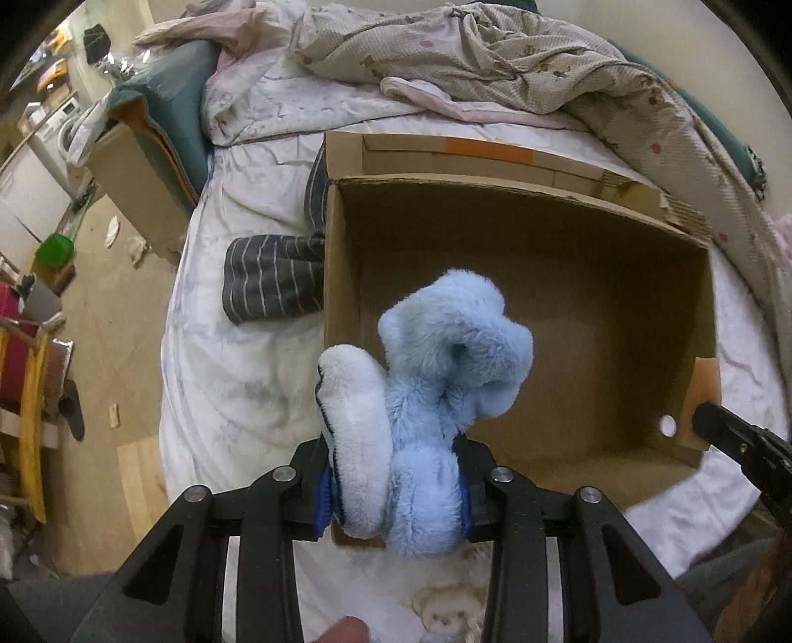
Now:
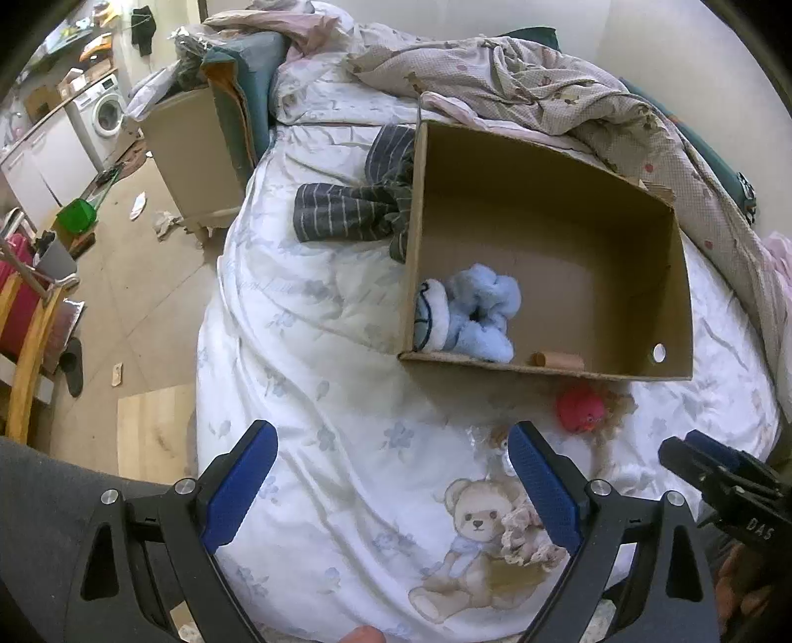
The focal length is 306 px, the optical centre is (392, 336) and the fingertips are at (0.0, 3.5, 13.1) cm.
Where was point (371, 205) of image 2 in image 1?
[308, 268]
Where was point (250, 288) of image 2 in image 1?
[193, 389]
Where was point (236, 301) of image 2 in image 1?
[181, 409]
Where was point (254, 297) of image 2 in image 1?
[198, 401]
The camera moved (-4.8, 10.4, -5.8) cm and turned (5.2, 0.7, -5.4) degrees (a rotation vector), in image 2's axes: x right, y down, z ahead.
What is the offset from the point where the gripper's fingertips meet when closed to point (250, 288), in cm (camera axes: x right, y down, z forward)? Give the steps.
In image 1: (193, 389)
Lens distortion: too large to triangulate
Depth by eye ≈ 29.0 cm
Right of the camera ≈ -14.8 cm
Down from the camera ≈ -5.1 cm
From the fingertips = (right, down, depth) − fingertips = (-14.8, -5.1, 29.0) − (0.0, 3.5, 13.1) = (-14.8, -8.6, 15.9) cm
Would closing now pinch that exact spot? no
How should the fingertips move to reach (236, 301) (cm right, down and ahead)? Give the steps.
In image 1: (181, 409)
Lens distortion: too large to triangulate
Depth by eye ≈ 27.9 cm
Right of the camera ≈ -15.8 cm
Down from the camera ≈ -3.5 cm
From the fingertips = (right, down, depth) − fingertips = (-15.8, -3.5, 27.9) − (0.0, 3.5, 13.1) = (-15.8, -7.0, 14.8) cm
Would closing now pinch that exact spot? no
